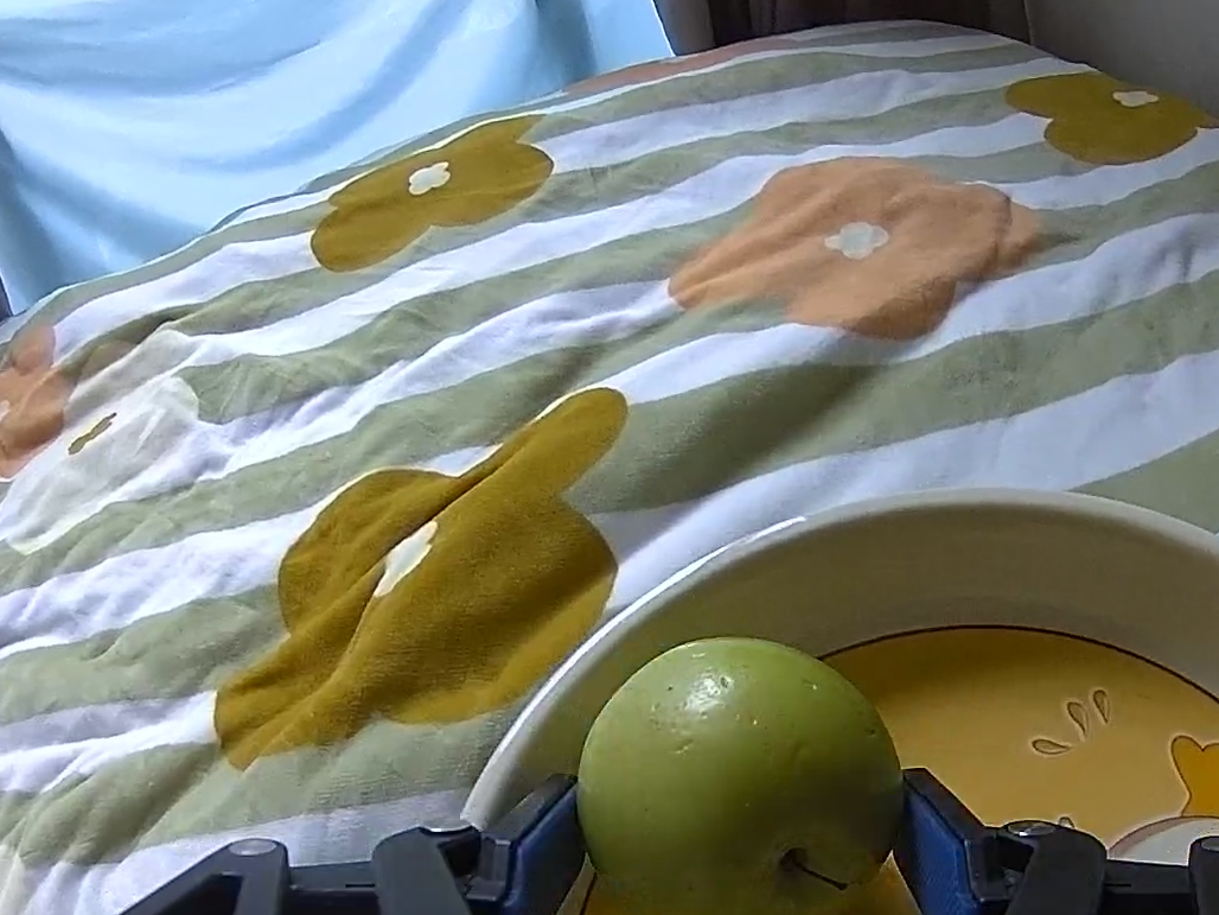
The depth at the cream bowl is 19.1 cm.
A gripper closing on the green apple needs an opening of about 4.9 cm.
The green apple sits 12.3 cm from the camera.
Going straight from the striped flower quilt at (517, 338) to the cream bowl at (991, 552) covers 53.2 cm.
